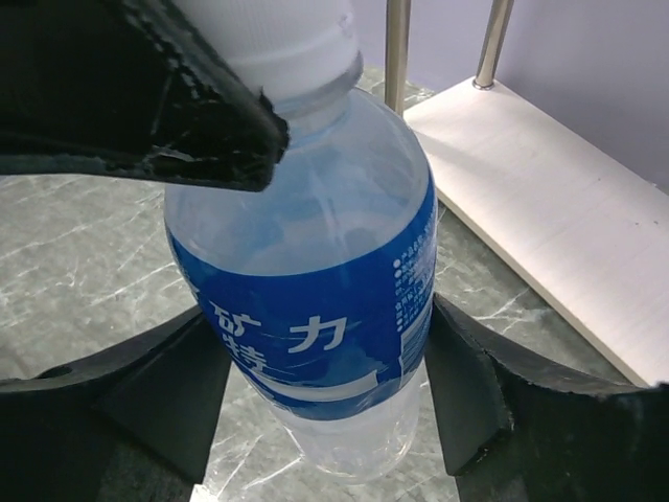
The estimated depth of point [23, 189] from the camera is 62.5 cm.
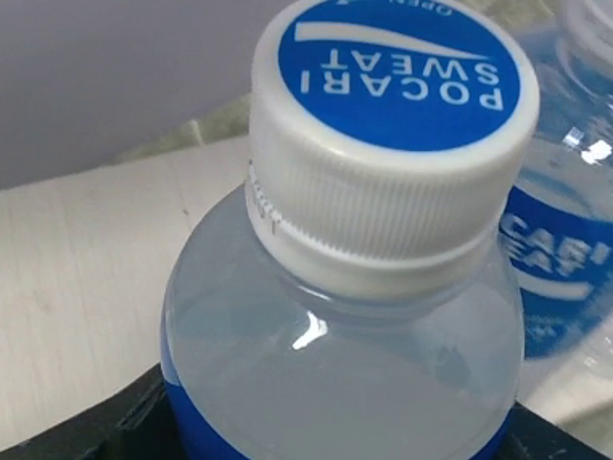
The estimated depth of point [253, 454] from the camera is 8.3 cm.
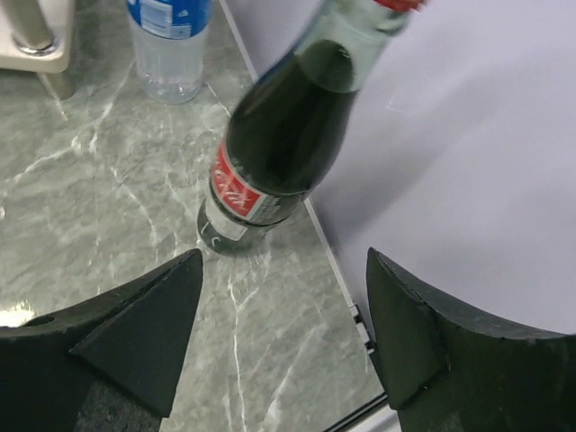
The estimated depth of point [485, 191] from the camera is 23.0 cm.
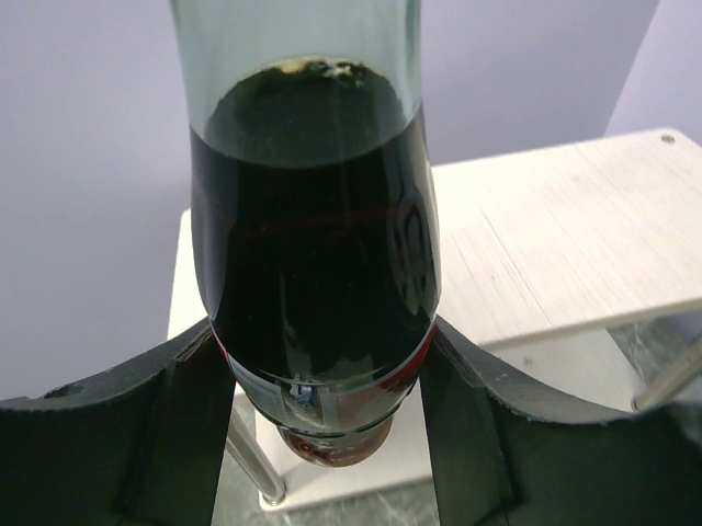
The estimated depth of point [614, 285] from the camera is 31.0 cm.
